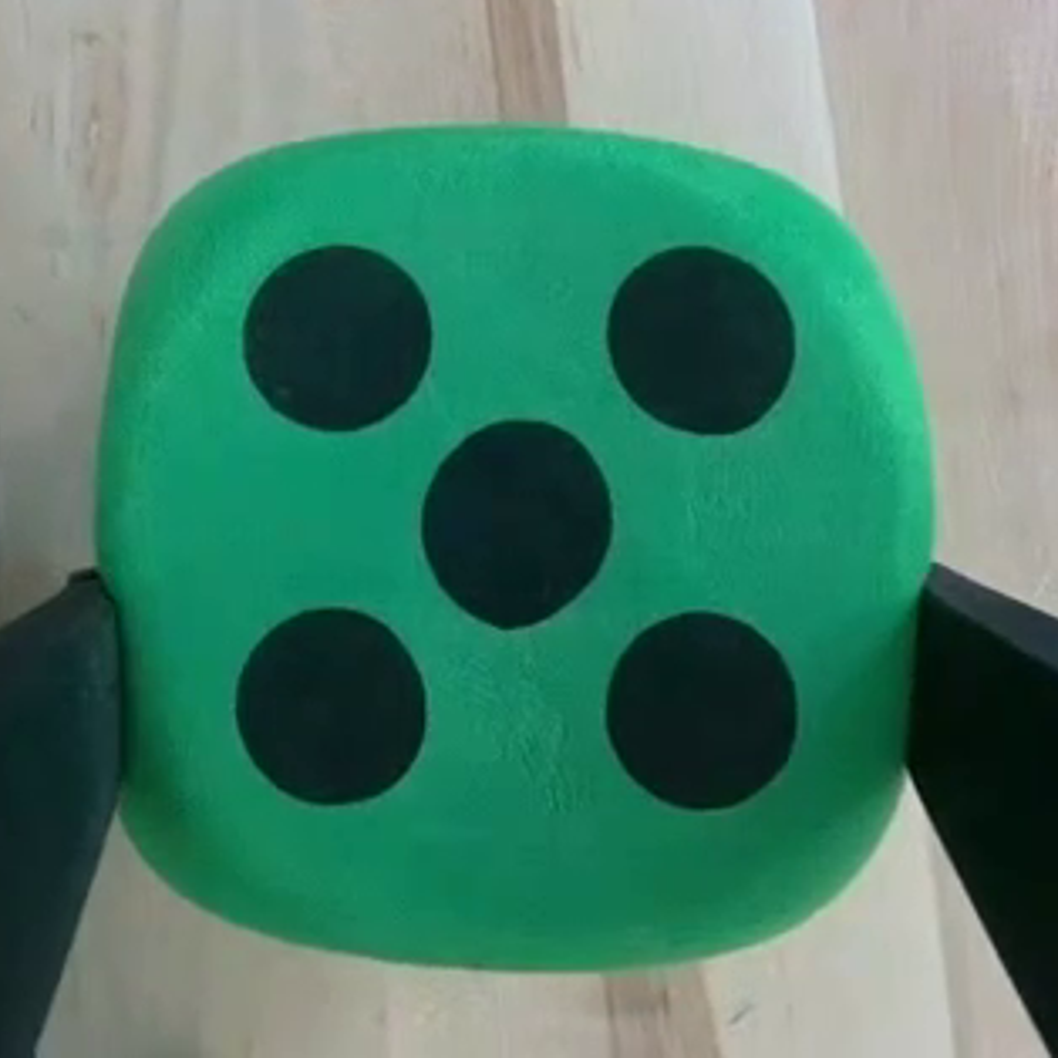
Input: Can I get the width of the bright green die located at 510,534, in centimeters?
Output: Maybe 7.4 cm.
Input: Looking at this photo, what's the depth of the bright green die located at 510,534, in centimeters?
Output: Maybe 9.7 cm.
